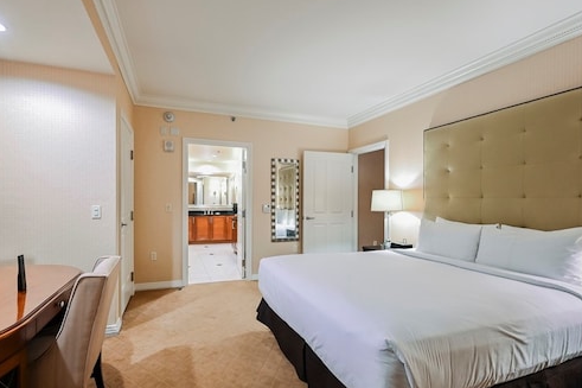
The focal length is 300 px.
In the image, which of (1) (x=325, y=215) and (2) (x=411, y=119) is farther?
(1) (x=325, y=215)

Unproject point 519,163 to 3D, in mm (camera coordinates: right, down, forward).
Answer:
(2015, -267, 2678)

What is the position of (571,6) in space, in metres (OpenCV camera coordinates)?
(2.01, -1.33, 2.21)

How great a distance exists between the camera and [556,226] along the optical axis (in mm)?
2402

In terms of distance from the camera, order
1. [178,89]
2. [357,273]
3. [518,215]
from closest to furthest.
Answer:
[357,273] < [518,215] < [178,89]

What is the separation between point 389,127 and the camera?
4.30 metres

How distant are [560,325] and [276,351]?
6.25 feet

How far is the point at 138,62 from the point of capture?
314cm

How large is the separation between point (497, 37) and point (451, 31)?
44 centimetres

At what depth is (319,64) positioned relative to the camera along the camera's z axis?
3184 millimetres

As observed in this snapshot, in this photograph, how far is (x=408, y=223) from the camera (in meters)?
3.91

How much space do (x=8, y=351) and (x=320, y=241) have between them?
4.20 m

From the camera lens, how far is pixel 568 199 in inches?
92.3

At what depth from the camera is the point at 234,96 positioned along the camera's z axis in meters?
4.12

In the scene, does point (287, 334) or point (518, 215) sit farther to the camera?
point (518, 215)

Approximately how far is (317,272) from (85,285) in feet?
4.75

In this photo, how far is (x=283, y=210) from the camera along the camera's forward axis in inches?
194

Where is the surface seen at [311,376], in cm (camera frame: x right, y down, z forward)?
(13, 117, 189)

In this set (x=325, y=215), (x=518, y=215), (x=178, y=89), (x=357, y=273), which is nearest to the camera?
(x=357, y=273)

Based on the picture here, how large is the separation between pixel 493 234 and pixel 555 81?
134cm

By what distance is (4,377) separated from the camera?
3.87 ft

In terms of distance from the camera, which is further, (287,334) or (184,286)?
(184,286)

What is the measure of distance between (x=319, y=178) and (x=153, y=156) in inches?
99.3
